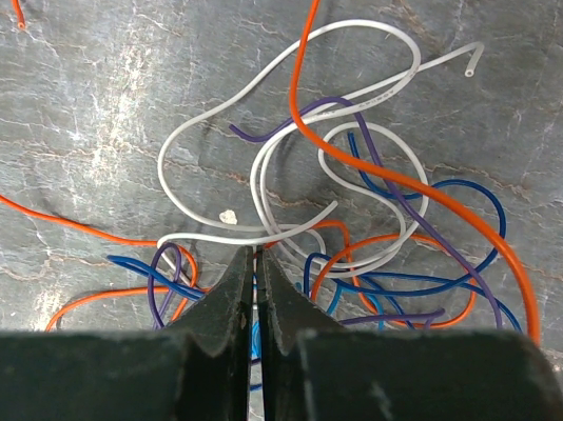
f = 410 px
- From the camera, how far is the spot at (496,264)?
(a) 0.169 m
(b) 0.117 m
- a
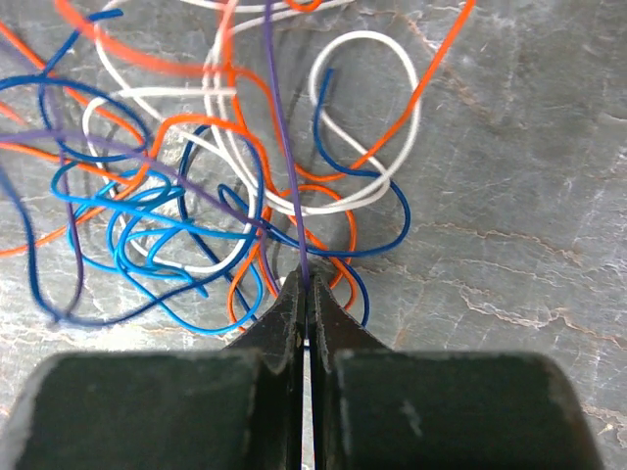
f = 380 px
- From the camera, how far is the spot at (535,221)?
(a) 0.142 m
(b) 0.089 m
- a
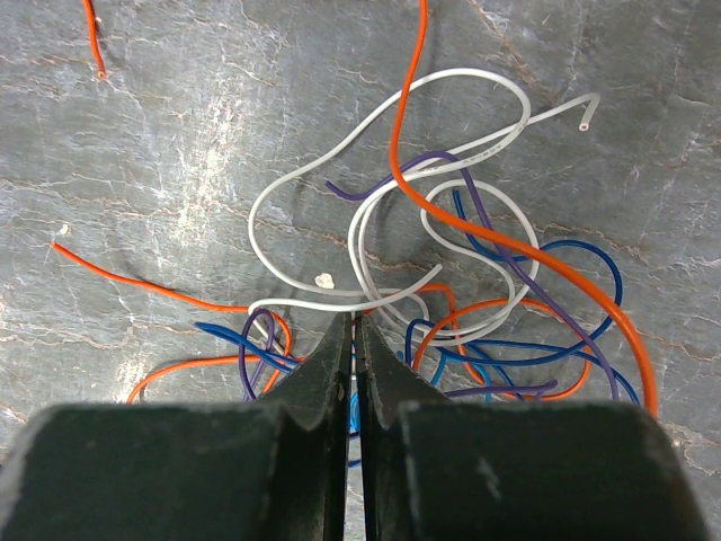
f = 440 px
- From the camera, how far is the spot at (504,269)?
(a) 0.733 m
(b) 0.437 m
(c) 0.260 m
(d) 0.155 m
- d
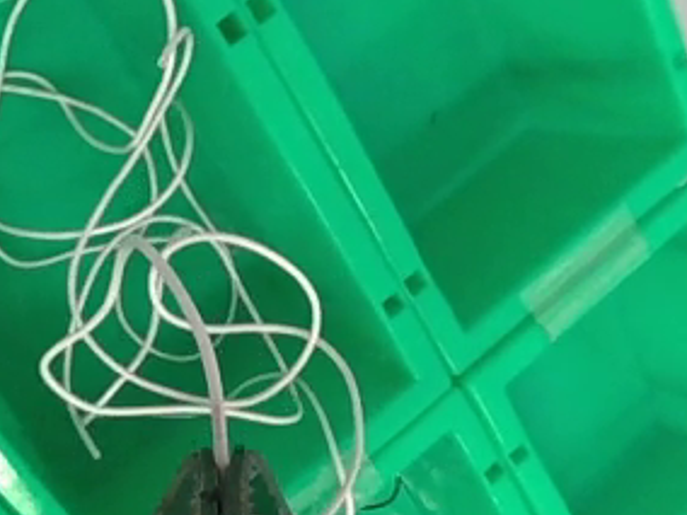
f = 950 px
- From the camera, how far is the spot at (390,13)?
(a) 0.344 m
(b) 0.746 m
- a
